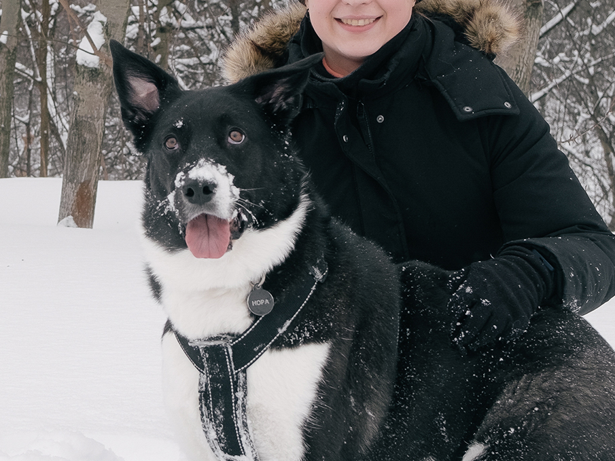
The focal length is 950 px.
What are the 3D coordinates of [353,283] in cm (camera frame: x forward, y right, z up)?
(222, 11, -13)

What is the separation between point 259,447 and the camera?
2068 millimetres

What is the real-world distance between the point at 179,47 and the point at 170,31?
453 centimetres

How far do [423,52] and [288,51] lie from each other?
1.49ft

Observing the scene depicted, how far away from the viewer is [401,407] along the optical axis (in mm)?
2209

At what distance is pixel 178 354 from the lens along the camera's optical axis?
87.3 inches

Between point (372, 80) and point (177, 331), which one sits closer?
point (177, 331)

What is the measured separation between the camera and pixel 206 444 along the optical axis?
2.17 metres

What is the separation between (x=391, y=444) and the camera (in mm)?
2205

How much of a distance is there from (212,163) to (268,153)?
184 millimetres

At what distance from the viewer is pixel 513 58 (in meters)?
6.27

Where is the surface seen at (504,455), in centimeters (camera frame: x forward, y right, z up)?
(205, 44, -50)

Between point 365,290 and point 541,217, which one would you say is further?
point 541,217

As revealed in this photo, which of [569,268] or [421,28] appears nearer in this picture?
[569,268]

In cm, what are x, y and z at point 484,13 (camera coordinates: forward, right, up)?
(299, 56, 69)

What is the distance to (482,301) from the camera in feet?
7.02

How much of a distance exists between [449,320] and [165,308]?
67 centimetres

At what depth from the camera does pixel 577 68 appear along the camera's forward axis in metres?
14.6

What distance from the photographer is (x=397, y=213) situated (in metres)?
2.87

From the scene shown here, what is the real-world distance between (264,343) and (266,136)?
0.51 m

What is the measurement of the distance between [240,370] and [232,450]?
0.60ft
